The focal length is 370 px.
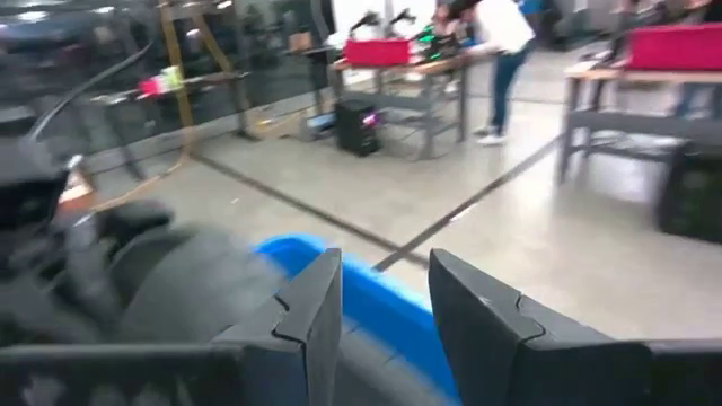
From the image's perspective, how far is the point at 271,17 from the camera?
4958mm

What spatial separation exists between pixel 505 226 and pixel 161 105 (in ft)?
14.004

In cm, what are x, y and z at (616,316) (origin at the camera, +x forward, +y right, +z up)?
(162.6, 115.4, -52.3)

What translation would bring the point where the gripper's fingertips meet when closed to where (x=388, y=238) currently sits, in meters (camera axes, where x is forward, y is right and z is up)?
(2.281, 0.182, -0.234)

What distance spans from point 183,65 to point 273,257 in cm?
481.6

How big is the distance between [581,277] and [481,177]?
1.284m

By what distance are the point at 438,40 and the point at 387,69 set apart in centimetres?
53.7

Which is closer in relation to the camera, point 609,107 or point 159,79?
point 609,107

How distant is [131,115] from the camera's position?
4.392 m

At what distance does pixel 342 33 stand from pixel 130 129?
279.3cm

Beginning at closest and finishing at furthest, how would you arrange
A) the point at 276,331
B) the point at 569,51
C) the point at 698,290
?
the point at 276,331, the point at 698,290, the point at 569,51

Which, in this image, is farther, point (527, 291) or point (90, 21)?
point (90, 21)

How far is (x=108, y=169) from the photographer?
4.242 meters

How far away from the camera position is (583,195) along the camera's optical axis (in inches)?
101.53

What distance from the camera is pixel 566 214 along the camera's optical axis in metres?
2.391

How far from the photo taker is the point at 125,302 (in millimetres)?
210

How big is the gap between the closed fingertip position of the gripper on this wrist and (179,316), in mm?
130

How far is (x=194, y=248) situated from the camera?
0.209 meters

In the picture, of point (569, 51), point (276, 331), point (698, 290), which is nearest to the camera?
point (276, 331)

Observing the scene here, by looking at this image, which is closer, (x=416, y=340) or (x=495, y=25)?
(x=416, y=340)

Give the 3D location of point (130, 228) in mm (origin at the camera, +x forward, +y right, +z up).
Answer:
(252, -158, -20)

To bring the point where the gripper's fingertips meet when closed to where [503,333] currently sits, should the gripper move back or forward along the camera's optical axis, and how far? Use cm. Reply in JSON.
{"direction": "back", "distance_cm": 4.4}

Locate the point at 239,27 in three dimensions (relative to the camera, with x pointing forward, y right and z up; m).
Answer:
(4.786, -1.563, 2.256)

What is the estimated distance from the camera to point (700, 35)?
73.24 inches

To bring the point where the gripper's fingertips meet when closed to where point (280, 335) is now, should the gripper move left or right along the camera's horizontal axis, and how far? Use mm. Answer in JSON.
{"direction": "left", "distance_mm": 23}

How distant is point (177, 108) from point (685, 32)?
16.036ft

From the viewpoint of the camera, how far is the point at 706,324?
1.535 meters
